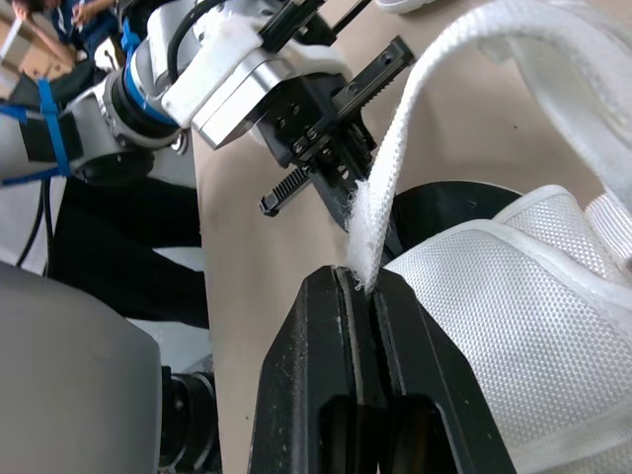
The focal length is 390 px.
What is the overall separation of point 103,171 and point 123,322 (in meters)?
0.128

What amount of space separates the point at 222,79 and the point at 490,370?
135 millimetres

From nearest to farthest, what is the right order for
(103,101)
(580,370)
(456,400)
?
(456,400), (580,370), (103,101)

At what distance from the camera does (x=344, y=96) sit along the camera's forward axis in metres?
0.170

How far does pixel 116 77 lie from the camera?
27.6 centimetres

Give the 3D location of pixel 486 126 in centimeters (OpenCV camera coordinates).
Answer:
(9.2, -6.0, 20.5)

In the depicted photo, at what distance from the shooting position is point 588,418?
0.096 m

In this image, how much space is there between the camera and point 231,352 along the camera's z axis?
0.981 ft

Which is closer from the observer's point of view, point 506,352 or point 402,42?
point 506,352

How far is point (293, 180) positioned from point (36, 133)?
0.758 ft

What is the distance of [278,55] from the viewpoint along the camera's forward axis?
0.491 ft

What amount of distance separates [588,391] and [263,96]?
13.8cm

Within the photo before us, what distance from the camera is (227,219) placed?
0.350 meters

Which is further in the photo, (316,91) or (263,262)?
(263,262)

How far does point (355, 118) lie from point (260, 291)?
0.162 m

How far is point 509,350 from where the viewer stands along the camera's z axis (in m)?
0.111

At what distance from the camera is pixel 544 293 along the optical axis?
10.8 centimetres

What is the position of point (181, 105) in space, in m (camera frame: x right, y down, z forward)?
(-0.052, -0.052, 0.148)

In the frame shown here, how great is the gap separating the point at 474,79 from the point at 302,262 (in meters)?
0.159

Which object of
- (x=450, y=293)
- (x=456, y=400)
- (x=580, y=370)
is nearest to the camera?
(x=456, y=400)

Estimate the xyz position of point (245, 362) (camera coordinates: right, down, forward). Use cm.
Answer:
(-5.3, 9.4, 28.6)

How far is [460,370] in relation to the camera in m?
0.061

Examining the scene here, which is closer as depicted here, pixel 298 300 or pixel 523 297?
pixel 298 300
